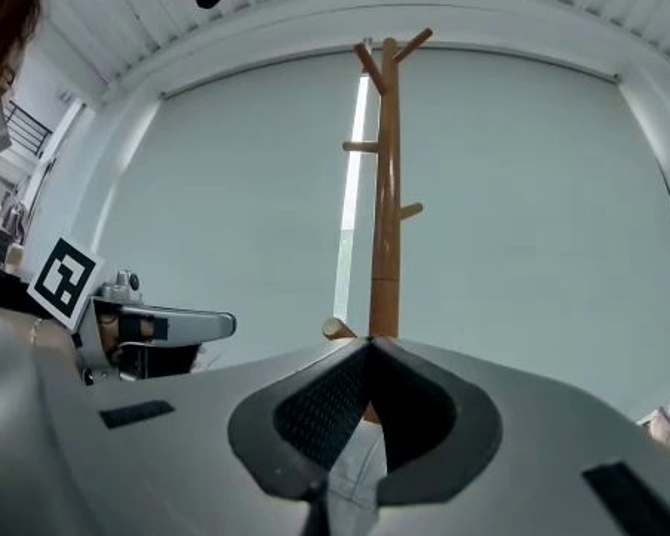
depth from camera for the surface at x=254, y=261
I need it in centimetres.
81.2 cm
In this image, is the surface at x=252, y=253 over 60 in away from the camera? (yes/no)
no
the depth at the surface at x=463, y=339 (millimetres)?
596 mm
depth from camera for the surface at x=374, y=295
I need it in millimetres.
237 mm
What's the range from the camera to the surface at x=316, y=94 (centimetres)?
88.9 cm
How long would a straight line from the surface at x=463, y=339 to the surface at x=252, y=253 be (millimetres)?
758 mm
